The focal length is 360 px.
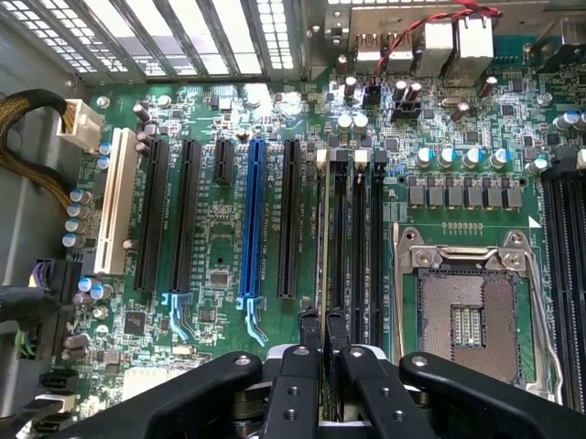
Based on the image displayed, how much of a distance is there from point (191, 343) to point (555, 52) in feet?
0.83

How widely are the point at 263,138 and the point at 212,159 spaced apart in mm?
33

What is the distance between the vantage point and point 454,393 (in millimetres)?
92

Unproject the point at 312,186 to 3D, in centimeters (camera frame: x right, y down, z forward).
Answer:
(1.2, -2.1, 20.8)

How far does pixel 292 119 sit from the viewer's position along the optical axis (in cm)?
21.7

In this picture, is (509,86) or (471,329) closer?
(471,329)

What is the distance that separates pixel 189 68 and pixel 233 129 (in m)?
0.04

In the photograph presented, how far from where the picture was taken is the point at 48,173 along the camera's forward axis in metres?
0.20

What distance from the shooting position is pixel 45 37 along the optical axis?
0.625ft

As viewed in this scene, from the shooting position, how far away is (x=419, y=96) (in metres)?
0.21

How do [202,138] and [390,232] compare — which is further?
[202,138]

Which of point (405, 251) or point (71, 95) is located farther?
point (71, 95)

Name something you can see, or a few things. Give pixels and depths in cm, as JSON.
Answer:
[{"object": "white latch", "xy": [320, 156], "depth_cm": 19.3}, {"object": "socket", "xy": [467, 320], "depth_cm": 18.5}, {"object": "board", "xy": [221, 247], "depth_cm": 20.6}, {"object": "ram", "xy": [322, 228], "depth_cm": 20.1}]

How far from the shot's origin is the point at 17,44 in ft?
0.62

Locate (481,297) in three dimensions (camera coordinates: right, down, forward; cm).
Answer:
(9.8, 3.9, 18.6)

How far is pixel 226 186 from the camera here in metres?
0.21

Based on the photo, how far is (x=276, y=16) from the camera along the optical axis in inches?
6.61

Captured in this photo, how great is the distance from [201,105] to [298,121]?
6.2 cm
